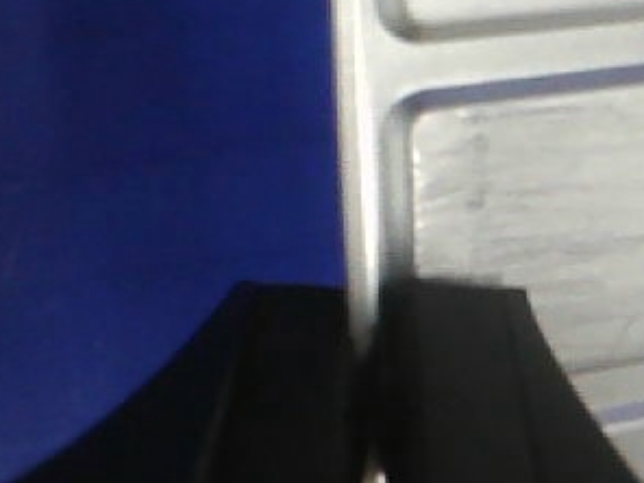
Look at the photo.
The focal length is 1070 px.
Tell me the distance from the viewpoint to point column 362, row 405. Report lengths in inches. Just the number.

4.1

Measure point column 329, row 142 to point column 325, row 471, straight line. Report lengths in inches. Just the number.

7.5

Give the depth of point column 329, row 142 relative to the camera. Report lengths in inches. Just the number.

10.8

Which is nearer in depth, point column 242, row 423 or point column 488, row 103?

point column 242, row 423

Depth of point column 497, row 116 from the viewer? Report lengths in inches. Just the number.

5.1

